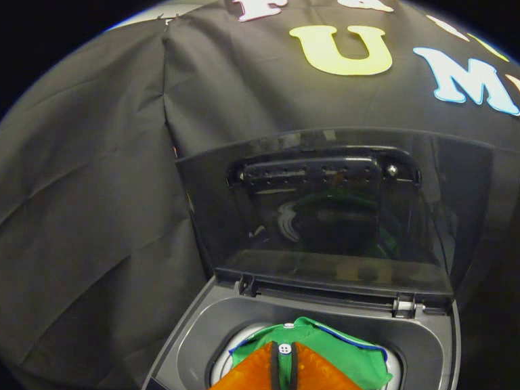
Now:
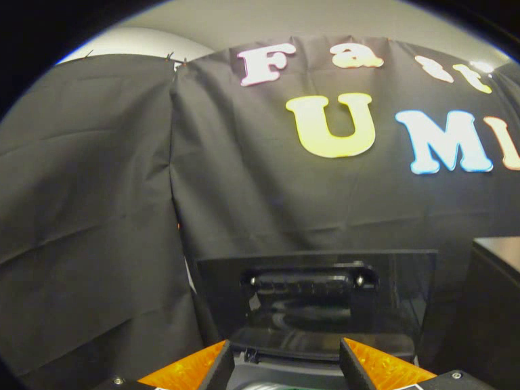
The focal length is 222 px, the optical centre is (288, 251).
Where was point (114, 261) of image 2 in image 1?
[105, 196]
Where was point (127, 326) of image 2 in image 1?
[124, 266]
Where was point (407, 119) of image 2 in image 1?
[426, 54]
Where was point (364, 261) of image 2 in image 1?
[397, 145]
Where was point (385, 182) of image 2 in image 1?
[406, 103]
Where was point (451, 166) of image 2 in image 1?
[478, 100]
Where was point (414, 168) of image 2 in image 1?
[438, 95]
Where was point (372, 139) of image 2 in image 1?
[389, 63]
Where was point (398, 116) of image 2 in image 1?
[416, 50]
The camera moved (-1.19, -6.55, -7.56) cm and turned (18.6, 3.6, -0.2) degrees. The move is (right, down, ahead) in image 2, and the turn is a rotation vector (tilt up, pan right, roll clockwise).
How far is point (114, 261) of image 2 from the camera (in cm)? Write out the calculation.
Same point in image 1: (105, 196)
Lens distortion: too large to triangulate
Depth: about 52.4 cm
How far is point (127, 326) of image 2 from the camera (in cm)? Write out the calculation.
Same point in image 1: (124, 266)
Lens distortion: too large to triangulate
Depth: about 53.8 cm
